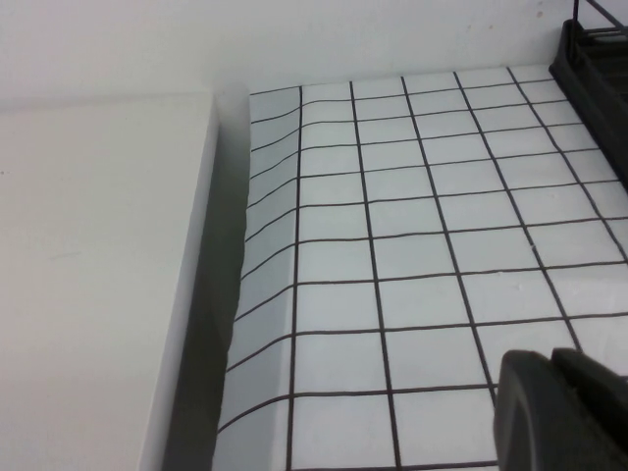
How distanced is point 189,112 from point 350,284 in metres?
0.246

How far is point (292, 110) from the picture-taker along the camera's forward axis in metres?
0.484

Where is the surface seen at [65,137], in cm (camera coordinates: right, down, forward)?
(-19.8, -8.1, 47.4)

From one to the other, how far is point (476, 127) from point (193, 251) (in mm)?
224

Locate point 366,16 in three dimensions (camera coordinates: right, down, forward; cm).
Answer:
(4.0, -17.9, 47.6)

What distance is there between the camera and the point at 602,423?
0.088m

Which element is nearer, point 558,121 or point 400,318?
point 400,318

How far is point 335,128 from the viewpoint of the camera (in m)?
0.454

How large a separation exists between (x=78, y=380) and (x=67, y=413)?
0.062 feet

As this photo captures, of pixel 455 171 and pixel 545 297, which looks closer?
pixel 545 297

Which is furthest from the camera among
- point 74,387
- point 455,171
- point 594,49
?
point 594,49

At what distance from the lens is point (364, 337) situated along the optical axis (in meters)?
0.294

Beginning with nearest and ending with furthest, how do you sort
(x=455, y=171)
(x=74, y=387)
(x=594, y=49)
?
(x=74, y=387) < (x=455, y=171) < (x=594, y=49)

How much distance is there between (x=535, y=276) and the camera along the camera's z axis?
12.53 inches

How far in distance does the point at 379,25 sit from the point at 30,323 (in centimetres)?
33.8

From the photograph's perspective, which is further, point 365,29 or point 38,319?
point 365,29

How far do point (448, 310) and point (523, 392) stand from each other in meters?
0.209

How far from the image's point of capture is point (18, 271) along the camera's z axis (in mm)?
353

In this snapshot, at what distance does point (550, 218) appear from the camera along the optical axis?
35.4 centimetres

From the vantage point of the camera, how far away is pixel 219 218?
22.38 inches

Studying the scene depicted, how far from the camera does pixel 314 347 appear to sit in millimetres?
292

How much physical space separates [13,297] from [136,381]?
10.4 centimetres

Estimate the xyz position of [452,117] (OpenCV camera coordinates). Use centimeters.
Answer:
(10.3, -9.4, 45.3)
